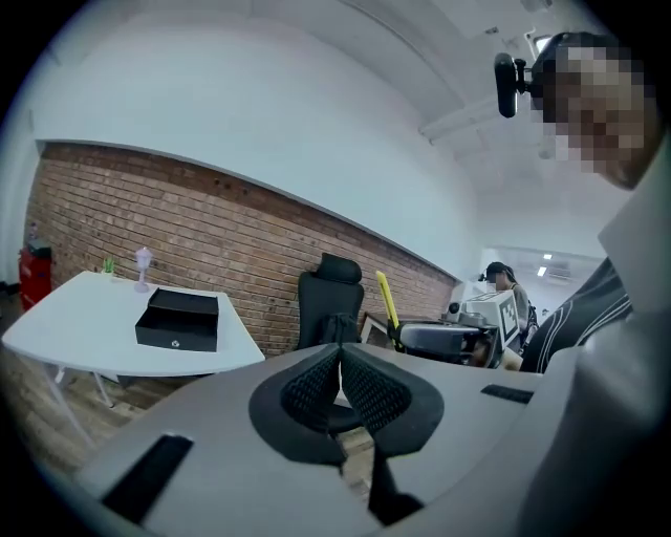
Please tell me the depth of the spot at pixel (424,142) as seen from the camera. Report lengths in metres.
about 1.324 m

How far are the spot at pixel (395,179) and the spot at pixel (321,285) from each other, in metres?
about 1.077 m

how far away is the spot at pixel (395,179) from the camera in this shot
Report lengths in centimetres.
about 120.0 cm

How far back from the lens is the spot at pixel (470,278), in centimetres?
about 223.2 cm

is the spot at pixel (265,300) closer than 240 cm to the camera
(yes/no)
yes

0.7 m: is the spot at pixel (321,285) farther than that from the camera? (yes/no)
yes

